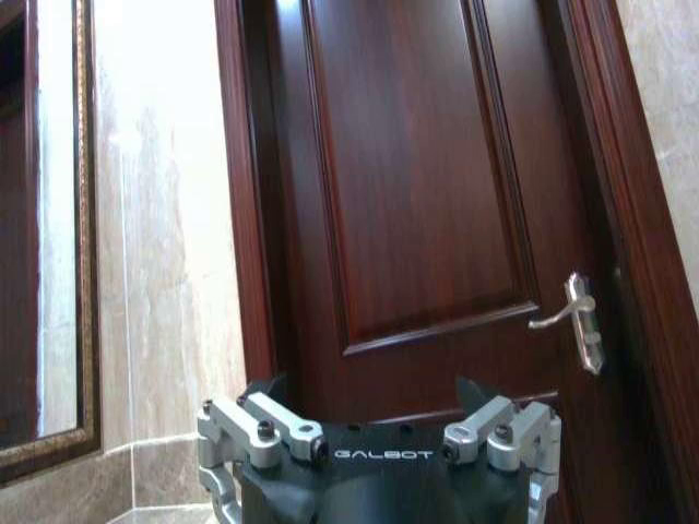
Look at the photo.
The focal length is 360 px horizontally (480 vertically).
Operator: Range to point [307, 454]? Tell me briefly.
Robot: Close to 13.8 centimeters.
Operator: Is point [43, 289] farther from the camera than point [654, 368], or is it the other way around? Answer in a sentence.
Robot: It's point [43, 289].
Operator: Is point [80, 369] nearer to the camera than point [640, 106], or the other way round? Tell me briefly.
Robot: Closer: point [640, 106]
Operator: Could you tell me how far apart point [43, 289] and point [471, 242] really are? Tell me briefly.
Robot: Just about 127.5 centimeters.
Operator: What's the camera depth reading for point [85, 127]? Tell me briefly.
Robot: Maybe 92.3 centimeters.
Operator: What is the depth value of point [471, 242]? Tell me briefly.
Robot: Close to 78.1 centimeters.
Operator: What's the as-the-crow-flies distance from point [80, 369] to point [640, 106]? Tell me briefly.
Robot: Looks like 120.3 centimeters.
